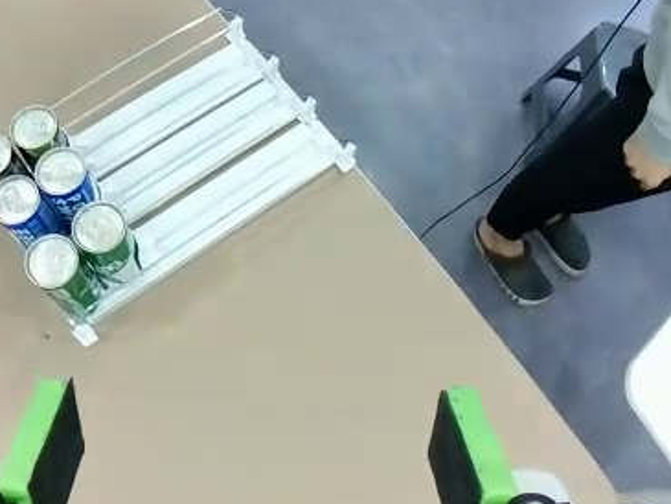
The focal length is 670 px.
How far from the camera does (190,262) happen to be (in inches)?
28.61

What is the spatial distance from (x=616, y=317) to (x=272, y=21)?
1.325 metres

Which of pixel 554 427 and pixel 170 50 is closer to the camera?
pixel 554 427

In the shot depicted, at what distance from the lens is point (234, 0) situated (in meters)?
1.889

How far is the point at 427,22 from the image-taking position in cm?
196.4

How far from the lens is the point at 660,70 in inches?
34.37

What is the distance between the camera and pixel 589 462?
28.40 inches

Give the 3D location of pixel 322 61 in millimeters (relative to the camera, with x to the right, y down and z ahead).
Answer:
(-30, -551, 1866)

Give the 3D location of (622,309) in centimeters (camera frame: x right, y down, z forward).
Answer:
(83.1, 17.2, 178.8)

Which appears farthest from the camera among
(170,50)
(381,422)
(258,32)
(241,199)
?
(258,32)

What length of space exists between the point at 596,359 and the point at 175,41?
1.432 m

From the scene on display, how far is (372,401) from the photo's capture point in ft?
2.318

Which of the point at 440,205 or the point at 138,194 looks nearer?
the point at 138,194

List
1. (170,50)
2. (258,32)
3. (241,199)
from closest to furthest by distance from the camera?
(241,199) < (170,50) < (258,32)

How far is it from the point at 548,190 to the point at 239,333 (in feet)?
2.724

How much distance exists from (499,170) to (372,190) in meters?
1.152

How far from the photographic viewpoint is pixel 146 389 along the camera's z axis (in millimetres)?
678

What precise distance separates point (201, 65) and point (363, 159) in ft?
3.349

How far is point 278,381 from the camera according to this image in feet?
2.297

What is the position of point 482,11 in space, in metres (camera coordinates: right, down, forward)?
(0.492, -0.763, 2.011)

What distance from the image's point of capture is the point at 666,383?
0.763 m

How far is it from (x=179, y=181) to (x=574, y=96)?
4.975 feet

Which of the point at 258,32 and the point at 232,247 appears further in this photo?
the point at 258,32
